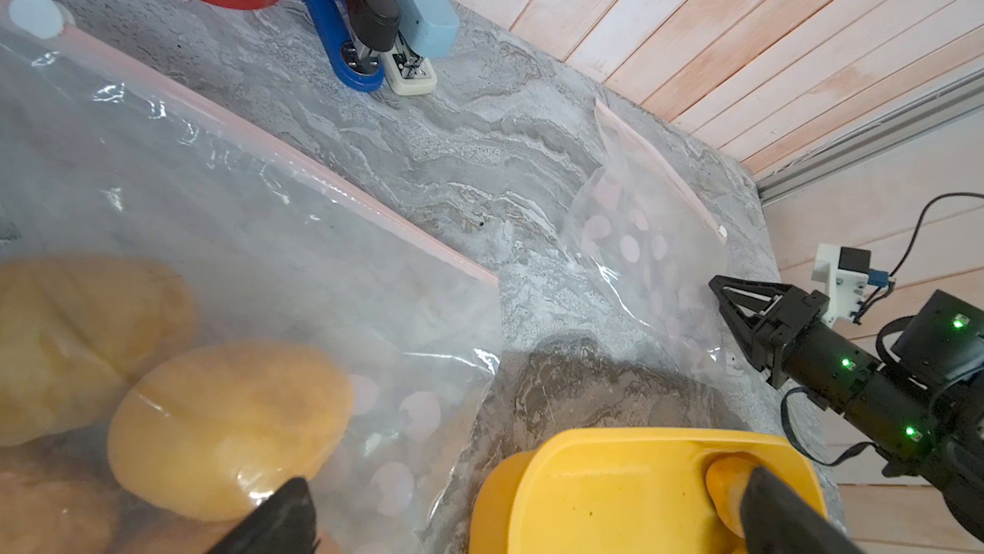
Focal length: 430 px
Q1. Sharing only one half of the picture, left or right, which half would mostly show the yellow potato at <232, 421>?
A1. left

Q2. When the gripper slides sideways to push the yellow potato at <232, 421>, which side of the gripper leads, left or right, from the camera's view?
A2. left

